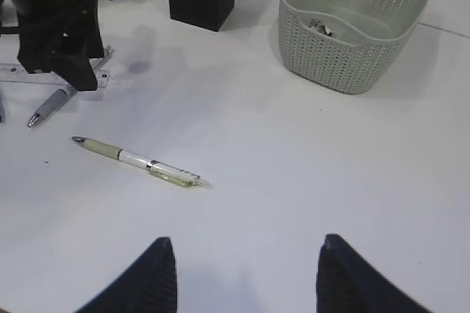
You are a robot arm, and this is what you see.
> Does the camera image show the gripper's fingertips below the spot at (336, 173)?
Yes.
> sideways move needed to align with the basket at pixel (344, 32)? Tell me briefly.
For the basket at pixel (344, 32): 11.5 centimetres right.
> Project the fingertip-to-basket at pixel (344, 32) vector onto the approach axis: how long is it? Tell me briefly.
35.6 centimetres from the fingertips.
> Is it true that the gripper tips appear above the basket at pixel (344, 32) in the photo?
No.
